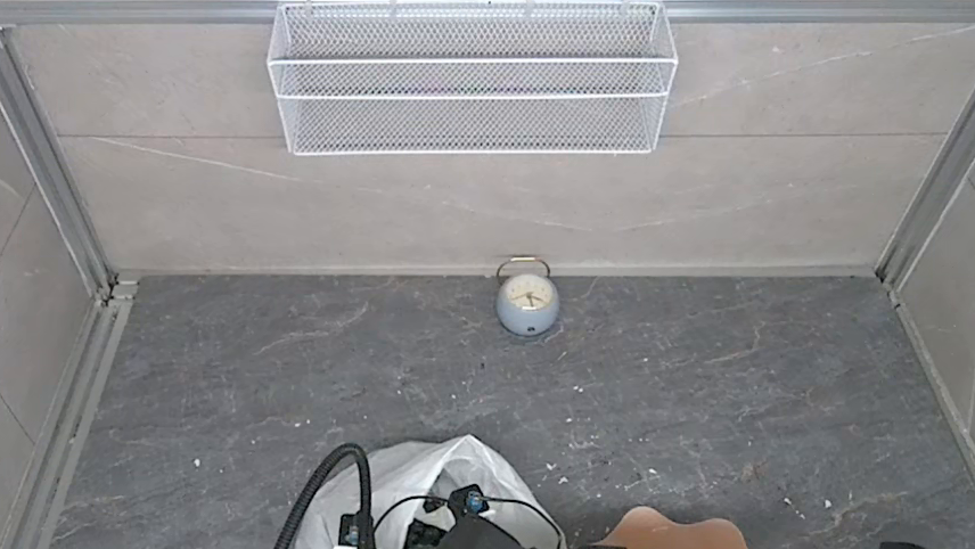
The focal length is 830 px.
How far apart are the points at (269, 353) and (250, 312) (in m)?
0.084
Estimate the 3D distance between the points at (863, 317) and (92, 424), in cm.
107.1
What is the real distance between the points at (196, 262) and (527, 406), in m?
0.554
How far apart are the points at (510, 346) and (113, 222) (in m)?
0.598
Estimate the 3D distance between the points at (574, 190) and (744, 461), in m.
0.427
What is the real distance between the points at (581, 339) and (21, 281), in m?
0.734
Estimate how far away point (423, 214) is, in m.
1.176
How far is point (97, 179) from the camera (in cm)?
114.2
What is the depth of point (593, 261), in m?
1.260
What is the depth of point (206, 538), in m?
0.965
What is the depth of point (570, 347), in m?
1.146
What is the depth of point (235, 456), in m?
1.034
